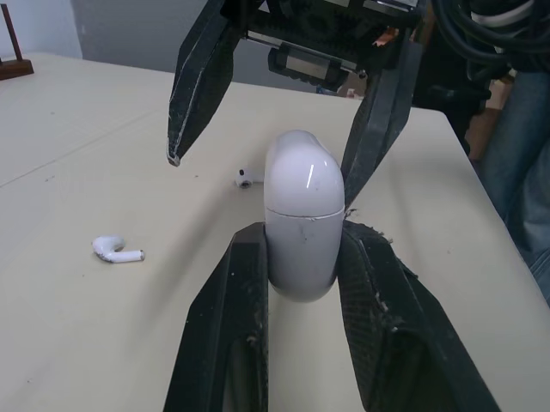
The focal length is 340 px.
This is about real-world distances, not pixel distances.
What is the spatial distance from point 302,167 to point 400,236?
194 mm

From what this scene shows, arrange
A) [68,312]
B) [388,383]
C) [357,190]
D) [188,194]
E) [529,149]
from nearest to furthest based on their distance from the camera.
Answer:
1. [388,383]
2. [357,190]
3. [68,312]
4. [188,194]
5. [529,149]

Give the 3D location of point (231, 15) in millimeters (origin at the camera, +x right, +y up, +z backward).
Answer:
(-17, 74, -131)

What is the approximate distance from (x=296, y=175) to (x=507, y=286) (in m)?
0.207

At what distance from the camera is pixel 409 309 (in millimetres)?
62

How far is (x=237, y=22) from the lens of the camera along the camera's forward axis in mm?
134

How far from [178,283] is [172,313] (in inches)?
0.85

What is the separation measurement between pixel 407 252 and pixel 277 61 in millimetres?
158

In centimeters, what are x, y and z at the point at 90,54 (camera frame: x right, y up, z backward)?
(-44.1, 36.2, -79.5)

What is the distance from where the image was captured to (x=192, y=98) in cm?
11.3

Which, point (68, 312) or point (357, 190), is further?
point (68, 312)

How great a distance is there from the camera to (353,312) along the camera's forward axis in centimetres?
7.3

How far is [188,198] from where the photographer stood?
0.881ft

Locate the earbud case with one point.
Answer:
(302, 192)

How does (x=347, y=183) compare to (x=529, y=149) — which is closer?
(x=347, y=183)

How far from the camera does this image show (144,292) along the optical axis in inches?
7.36

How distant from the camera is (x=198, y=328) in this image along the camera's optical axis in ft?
0.205

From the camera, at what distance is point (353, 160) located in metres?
0.110
